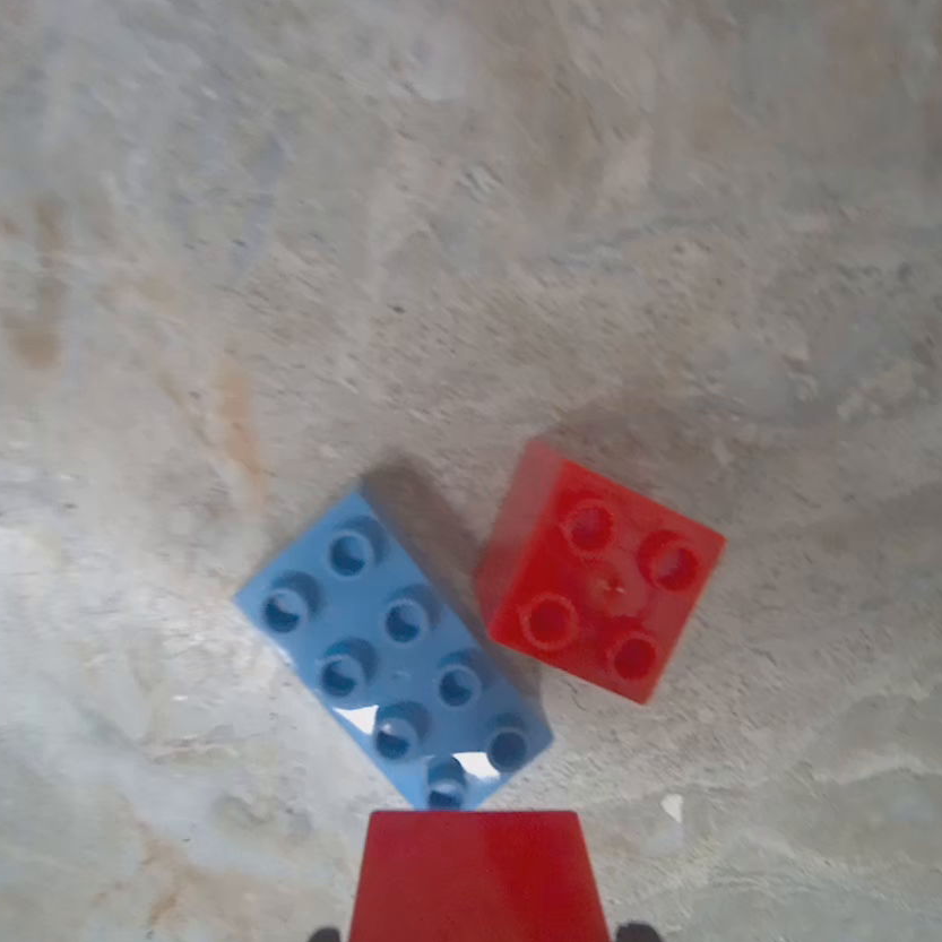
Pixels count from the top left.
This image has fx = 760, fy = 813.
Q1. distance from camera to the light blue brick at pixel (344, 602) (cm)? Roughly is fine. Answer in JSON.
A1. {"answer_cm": 15}

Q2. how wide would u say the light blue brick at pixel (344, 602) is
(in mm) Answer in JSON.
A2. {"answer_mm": 31}

